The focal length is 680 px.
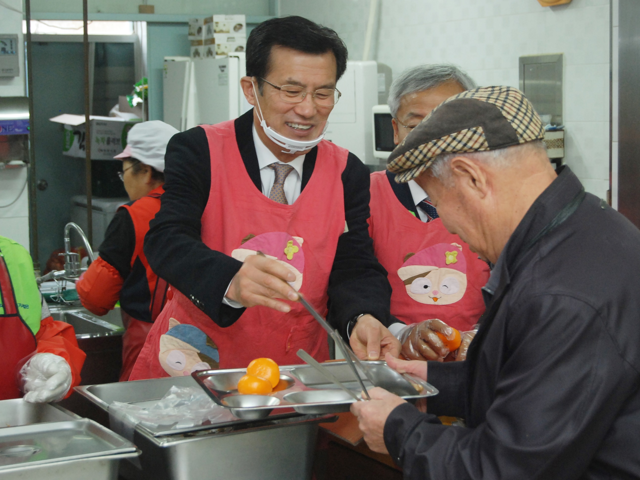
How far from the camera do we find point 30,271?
1.81 metres

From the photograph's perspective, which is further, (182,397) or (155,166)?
(155,166)

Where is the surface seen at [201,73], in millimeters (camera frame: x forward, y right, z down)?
(5391, -927, -1308)

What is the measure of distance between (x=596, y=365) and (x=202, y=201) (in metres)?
1.20

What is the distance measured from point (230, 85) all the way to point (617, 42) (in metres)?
2.84

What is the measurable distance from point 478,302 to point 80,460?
4.38ft

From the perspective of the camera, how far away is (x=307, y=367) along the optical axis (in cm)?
164

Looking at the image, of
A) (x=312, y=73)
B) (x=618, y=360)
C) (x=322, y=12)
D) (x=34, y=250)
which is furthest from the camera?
(x=322, y=12)

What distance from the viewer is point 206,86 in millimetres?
5383

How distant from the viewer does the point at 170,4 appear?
602cm

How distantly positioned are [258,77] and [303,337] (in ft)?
2.48

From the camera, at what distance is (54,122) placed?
5.88m

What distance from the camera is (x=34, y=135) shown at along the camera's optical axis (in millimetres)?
4776

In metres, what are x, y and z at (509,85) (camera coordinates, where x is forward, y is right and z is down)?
(4.25, 1.19, -0.97)

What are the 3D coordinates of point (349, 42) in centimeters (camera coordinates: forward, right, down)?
(552, 24, -159)

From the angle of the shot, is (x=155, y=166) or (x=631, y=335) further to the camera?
(x=155, y=166)

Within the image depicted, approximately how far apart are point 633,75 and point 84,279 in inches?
98.5

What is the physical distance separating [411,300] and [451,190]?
0.96 m

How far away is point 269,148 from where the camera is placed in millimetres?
1977

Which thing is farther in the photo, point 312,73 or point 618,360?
point 312,73

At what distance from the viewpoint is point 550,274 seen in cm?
106

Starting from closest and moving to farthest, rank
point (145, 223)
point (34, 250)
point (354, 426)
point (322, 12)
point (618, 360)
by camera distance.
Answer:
point (618, 360) → point (354, 426) → point (145, 223) → point (34, 250) → point (322, 12)

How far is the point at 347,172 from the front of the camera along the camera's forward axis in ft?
6.79
